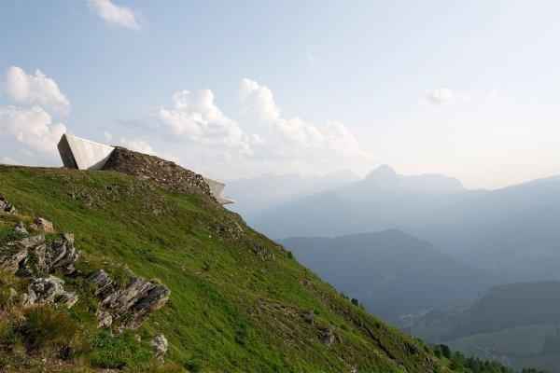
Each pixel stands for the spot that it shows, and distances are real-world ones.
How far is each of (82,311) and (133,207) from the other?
34614 mm

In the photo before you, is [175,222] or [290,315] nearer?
[290,315]

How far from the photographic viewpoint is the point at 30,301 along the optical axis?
46.7 feet

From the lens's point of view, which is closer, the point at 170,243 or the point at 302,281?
the point at 170,243

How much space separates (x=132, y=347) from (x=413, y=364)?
4934cm

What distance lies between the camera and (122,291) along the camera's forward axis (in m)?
18.7

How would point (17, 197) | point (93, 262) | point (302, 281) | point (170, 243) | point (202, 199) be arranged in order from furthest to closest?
point (202, 199), point (302, 281), point (170, 243), point (17, 197), point (93, 262)

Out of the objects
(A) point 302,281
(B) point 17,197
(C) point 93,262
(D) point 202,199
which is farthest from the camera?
(D) point 202,199

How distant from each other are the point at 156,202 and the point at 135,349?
38855mm

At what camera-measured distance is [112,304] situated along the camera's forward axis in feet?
59.2

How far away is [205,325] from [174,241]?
1882 cm

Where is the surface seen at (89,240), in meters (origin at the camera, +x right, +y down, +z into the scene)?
(-17.45, 4.91, 32.50)

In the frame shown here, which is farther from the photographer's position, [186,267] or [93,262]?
[186,267]

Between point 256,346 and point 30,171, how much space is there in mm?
37208

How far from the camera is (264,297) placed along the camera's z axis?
4272cm

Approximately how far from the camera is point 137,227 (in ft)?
144

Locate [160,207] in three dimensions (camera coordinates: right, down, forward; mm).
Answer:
(-17614, 3084, 52219)

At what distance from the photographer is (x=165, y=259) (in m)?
36.6

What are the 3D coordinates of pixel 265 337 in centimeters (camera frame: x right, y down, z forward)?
(-135, 1402, 3306)

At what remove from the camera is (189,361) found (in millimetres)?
20672

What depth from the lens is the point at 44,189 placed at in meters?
41.4

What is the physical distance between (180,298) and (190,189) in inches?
1636

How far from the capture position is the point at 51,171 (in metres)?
48.0
